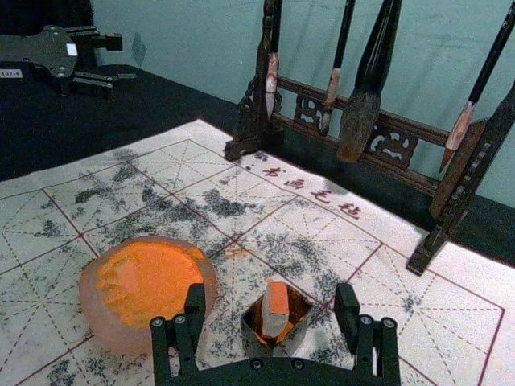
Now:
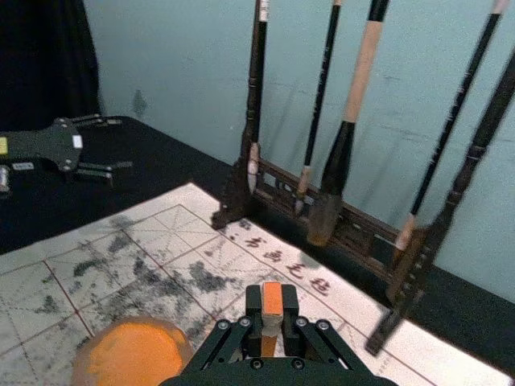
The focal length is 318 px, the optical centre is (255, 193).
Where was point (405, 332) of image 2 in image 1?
[450, 253]
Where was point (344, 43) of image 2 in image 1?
out of view
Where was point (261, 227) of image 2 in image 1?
[279, 158]
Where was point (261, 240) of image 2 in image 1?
[280, 169]
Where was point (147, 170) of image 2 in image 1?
[151, 109]
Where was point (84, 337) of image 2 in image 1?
[90, 259]
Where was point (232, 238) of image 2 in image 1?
[248, 168]
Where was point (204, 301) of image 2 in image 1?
[223, 225]
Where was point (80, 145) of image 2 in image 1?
[75, 54]
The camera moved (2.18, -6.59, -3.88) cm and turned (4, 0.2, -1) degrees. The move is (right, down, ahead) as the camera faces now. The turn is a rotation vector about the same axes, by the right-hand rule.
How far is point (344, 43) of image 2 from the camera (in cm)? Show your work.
Match in image 1: out of view, so can't triangulate
Depth ≈ 41.0 cm
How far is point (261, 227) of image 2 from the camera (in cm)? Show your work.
Match in image 1: (279, 158)
Lens distortion: small
With the camera's turn undone = (279, 158) rotated by (-4, -0.2, 1) degrees = (278, 181)
Shift in y = 181 - 227 = -46 px
Pixels from centre = 181 - 193 = -12 px
Depth = (focal length * move down - pixels from centre * move ahead) / shift = (318 * (-6.59) - (-12) * (-3.88)) / (-46) = (-2095.62 - 46.56) / (-46) = -2142.18 / (-46) = 46.6 cm
